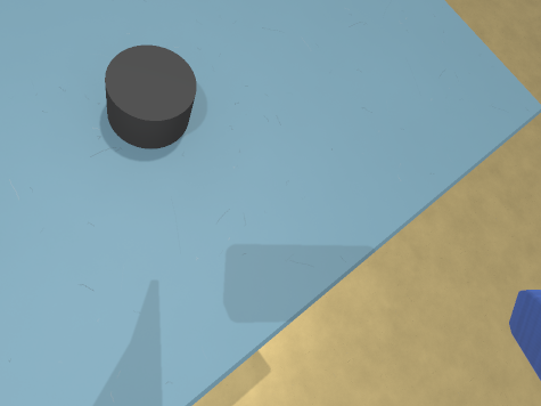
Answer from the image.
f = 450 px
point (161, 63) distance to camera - 19.9 cm
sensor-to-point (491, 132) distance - 28.2 cm
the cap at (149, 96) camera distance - 19.2 cm
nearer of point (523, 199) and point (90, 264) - Point (90, 264)
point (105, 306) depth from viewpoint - 18.3 cm
